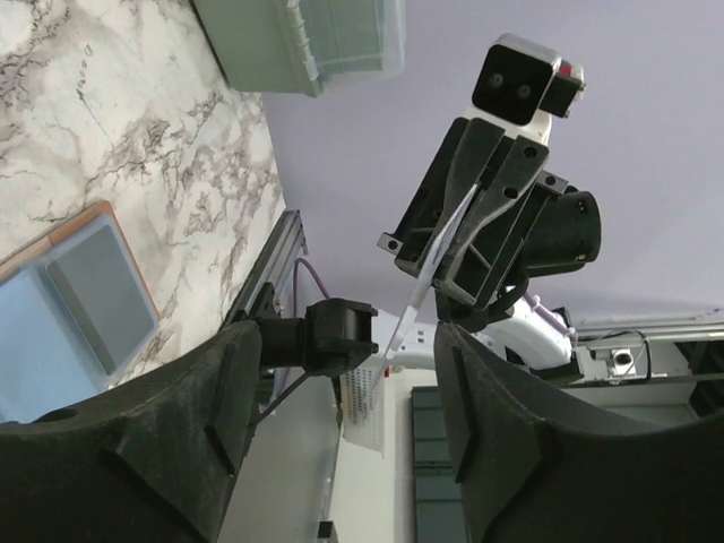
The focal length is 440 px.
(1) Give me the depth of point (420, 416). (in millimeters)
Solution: 2719 mm
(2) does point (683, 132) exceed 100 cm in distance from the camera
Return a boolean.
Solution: false
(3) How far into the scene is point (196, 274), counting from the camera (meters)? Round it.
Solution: 0.44 m
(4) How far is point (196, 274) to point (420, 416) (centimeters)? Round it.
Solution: 249 cm
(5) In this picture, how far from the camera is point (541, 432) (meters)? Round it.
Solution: 0.06 m
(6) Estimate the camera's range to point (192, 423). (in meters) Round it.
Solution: 0.09 m
